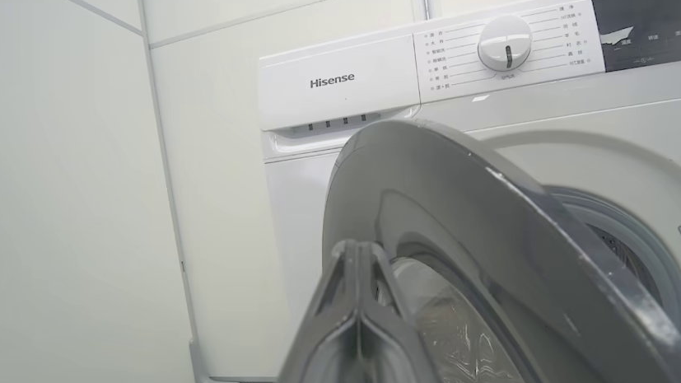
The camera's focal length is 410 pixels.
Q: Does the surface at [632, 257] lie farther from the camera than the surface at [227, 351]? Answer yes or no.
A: No.
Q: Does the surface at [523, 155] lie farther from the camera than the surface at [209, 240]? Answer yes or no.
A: No.
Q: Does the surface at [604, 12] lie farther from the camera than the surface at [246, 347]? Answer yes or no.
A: No.
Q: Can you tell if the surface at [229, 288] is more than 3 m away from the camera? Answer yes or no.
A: No.
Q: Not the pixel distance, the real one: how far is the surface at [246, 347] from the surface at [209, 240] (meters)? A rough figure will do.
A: 0.3
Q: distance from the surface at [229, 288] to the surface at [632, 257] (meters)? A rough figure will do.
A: 1.1
